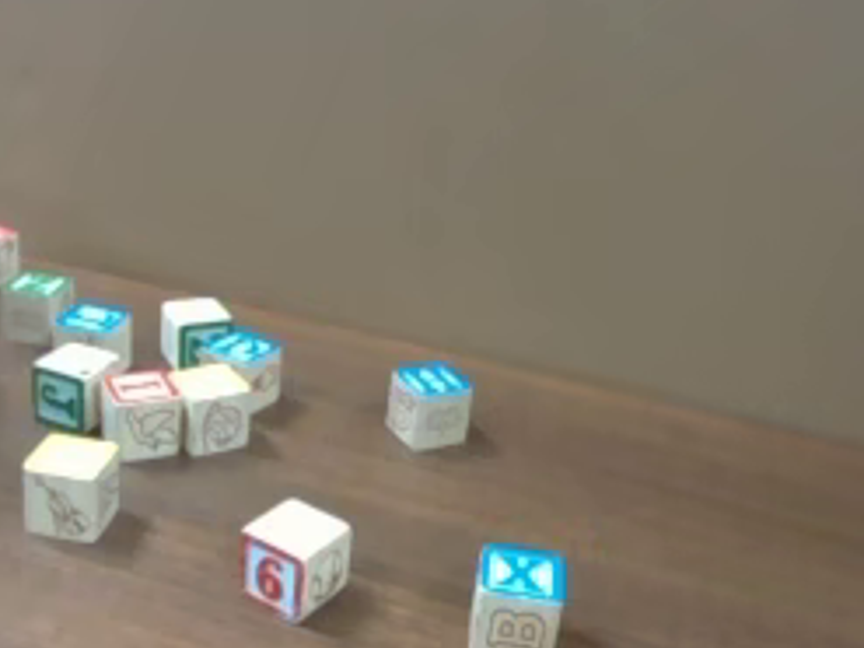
To fit around the cube at pixel [295, 537], the fingers should spread four centimetres.
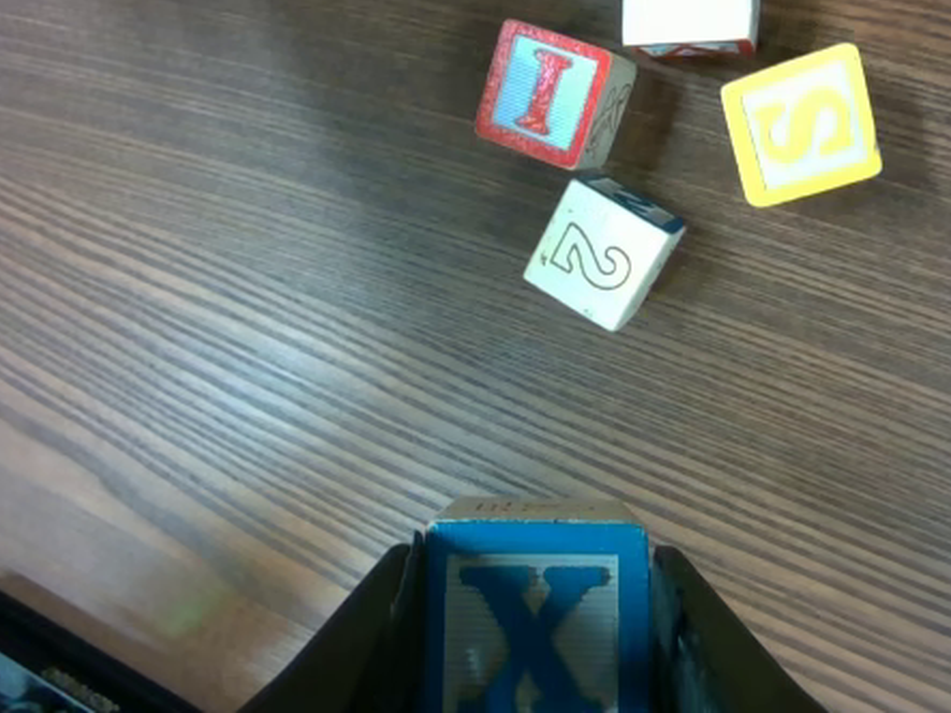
To fit around the red-lettered cube at pixel [557, 91], the fingers should spread four centimetres.
